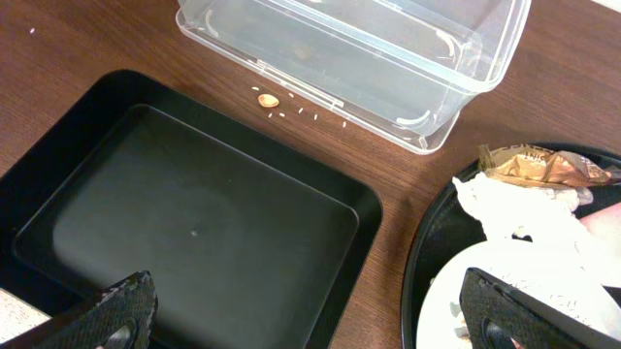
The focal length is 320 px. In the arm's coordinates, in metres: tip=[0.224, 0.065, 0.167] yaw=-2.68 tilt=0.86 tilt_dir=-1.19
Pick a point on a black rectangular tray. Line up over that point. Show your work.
Black rectangular tray: pixel (153, 188)
Going straight down, the gripper lands at: (289, 299)
Offset right in the picture ≈ -0.125 m
Offset up in the picture ≈ 0.091 m
Picture right, in the arm's axes = (cos(yaw), sin(yaw)) = (cos(-2.68), sin(-2.68)) = (-0.895, -0.445)
Picture up, in the arm's axes = (-sin(yaw), cos(yaw)) = (0.445, -0.895)
Move = offset right * picture right + offset up * picture up = -0.125 * (-0.895, -0.445) + 0.091 * (0.445, -0.895) = (0.152, -0.026) m
Target = tip + move = (0.224, 0.065) + (0.152, -0.026) = (0.376, 0.039) m
Distance to move = sqrt(0.152^2 + (-0.026)^2) = 0.154 m
Lined up before moving (within 0.02 m)? 0.154 >= 0.02, so no
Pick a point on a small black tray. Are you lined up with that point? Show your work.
Small black tray: pixel (449, 232)
Going straight down, the gripper lands at: (289, 299)
Offset right in the picture ≈ 0.146 m
Offset up in the picture ≈ 0.059 m
Picture right, in the arm's axes = (cos(yaw), sin(yaw)) = (cos(-2.68), sin(-2.68)) = (-0.895, -0.445)
Picture up, in the arm's axes = (-sin(yaw), cos(yaw)) = (0.445, -0.895)
Move = offset right * picture right + offset up * picture up = 0.146 * (-0.895, -0.445) + 0.059 * (0.445, -0.895) = (-0.104, -0.118) m
Target = tip + move = (0.224, 0.065) + (-0.104, -0.118) = (0.120, -0.053) m
Distance to move = sqrt((-0.104)^2 + (-0.118)^2) = 0.157 m
Lined up (within 0.02 m)? 0.157 >= 0.02, so no
